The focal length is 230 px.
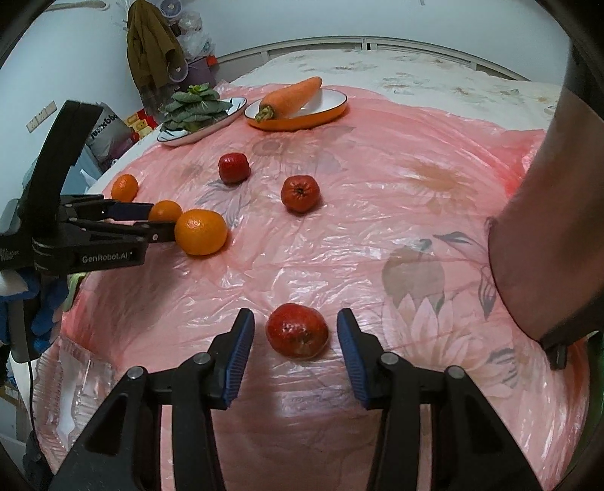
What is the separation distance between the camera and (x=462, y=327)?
4.45 inches

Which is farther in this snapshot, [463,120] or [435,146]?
[463,120]

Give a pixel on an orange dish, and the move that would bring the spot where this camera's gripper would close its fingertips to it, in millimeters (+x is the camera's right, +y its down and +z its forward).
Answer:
[332, 110], offset (52, -241, 156)

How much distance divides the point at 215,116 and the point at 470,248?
1.369ft

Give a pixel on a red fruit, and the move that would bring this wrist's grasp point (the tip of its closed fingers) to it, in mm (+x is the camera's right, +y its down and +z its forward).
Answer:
(297, 331), offset (0, 1, -21)

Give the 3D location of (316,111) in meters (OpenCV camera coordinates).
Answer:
(0.032, -0.217, 0.308)

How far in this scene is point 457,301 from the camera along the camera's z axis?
124 mm

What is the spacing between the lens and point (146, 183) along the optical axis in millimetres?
276

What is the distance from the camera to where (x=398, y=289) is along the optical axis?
0.136m

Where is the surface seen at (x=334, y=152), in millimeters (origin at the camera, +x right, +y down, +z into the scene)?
(43, -111, 236)

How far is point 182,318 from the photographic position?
0.147 meters

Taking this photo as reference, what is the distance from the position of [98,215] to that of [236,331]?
0.185 meters

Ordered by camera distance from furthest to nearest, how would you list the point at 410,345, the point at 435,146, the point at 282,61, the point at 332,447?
the point at 282,61 > the point at 435,146 > the point at 410,345 > the point at 332,447

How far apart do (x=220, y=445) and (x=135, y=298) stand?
14.0 cm

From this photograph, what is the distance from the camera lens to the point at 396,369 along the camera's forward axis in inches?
2.62

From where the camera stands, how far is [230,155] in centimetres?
22.5

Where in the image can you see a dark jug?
(544, 212)

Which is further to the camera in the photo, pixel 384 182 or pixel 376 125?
pixel 376 125

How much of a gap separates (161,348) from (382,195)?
0.213 m

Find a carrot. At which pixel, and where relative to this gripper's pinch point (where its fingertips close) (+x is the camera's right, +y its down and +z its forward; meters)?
(291, 94), offset (-0.007, -0.276, 0.165)

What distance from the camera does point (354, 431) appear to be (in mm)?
90
